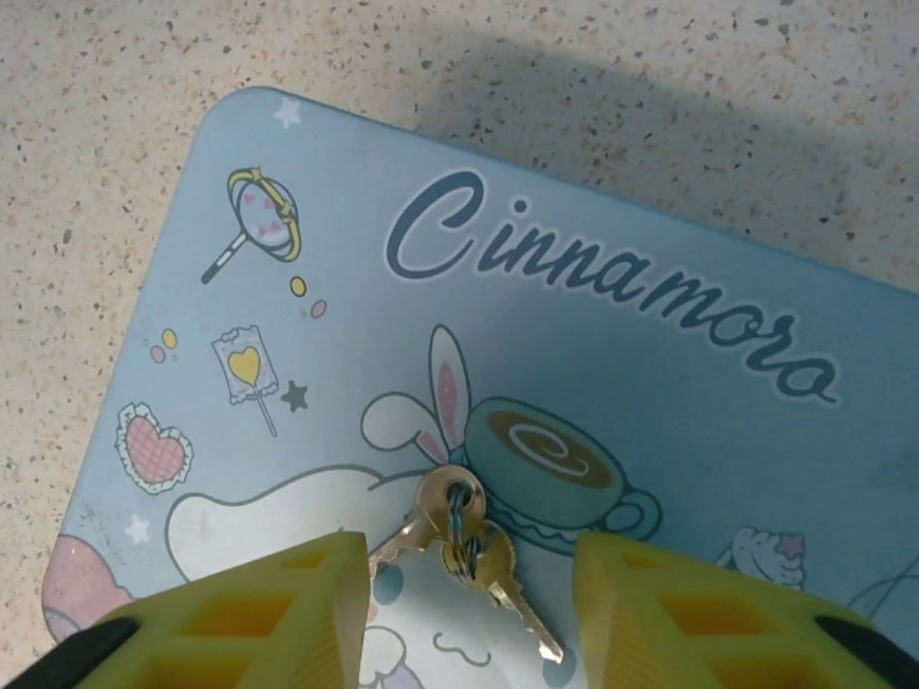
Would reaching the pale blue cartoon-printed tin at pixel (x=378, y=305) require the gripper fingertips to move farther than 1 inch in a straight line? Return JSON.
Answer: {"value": true}
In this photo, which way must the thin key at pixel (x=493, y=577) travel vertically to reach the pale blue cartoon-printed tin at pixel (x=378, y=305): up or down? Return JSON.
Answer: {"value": "up"}
